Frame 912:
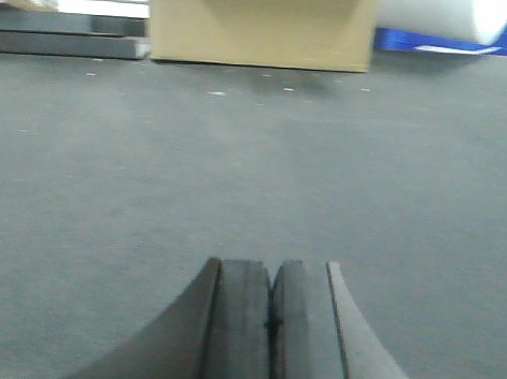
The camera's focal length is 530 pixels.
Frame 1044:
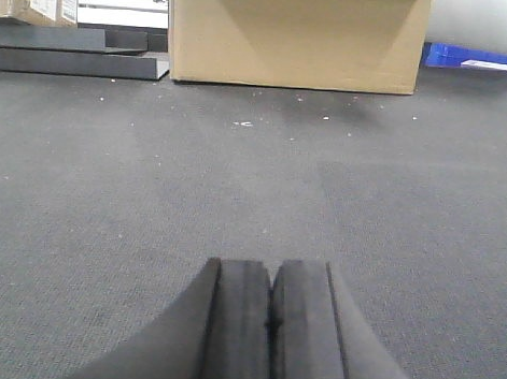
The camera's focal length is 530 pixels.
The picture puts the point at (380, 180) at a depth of 563 mm.
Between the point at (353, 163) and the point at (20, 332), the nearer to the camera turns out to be the point at (20, 332).
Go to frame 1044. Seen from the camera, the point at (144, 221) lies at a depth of 442 mm.
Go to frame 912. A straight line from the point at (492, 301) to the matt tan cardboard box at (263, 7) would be 799 mm long.
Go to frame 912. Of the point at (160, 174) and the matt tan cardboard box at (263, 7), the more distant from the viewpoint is the matt tan cardboard box at (263, 7).
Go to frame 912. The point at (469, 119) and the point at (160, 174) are 515 mm apart.
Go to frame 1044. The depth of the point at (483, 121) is 821 mm.
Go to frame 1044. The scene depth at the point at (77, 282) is 354 mm.
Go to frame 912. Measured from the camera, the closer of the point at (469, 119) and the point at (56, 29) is the point at (469, 119).
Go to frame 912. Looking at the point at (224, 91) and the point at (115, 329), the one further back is the point at (224, 91).
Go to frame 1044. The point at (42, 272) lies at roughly 362 mm from the camera.
